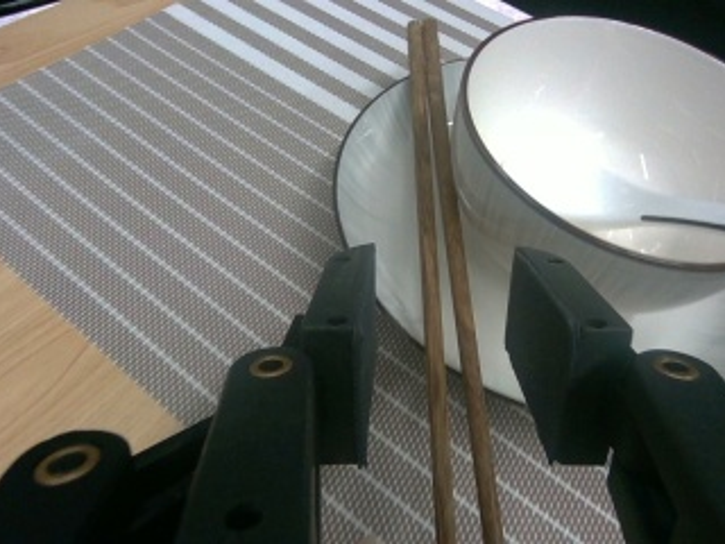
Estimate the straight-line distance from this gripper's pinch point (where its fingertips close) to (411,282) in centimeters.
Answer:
7.7

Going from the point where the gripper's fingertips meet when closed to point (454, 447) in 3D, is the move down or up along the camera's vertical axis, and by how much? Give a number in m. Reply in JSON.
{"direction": "down", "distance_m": 0.052}

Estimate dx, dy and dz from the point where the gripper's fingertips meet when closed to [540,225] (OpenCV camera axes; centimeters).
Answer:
(3.0, -2.0, 1.8)

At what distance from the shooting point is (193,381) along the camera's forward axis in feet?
0.578

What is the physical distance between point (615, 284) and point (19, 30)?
32.3cm

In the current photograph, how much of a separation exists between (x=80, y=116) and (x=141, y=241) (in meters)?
0.085

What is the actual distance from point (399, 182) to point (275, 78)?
0.339 feet

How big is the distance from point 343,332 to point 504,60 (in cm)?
14.4

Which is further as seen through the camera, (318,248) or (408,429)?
(318,248)

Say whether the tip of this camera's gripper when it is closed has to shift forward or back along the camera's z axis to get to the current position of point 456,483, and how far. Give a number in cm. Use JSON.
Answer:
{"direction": "forward", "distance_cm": 4.7}

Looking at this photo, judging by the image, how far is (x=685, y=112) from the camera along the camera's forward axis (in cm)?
17.5

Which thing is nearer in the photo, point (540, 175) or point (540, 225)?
point (540, 225)

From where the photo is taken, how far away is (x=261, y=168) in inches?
9.09

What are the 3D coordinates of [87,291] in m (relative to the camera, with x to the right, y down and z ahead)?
(-0.104, 0.007, 0.194)

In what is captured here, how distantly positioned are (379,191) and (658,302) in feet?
0.372

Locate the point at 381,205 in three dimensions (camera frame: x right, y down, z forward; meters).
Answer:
(0.008, -0.028, 0.205)

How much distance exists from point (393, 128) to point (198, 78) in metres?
0.115

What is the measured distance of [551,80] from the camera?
186 mm

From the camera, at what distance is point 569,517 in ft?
0.507

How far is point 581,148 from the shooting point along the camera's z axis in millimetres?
190

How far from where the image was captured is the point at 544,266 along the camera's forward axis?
0.090 meters

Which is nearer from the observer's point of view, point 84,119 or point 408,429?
point 408,429

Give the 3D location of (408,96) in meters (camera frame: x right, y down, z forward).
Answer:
(0.022, -0.080, 0.224)

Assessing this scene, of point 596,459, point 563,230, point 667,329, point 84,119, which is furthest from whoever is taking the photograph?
point 84,119

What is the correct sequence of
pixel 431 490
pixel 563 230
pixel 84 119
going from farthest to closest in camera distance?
pixel 84 119 > pixel 431 490 > pixel 563 230

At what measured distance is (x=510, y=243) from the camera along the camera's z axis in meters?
0.147

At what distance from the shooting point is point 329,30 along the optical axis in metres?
0.292
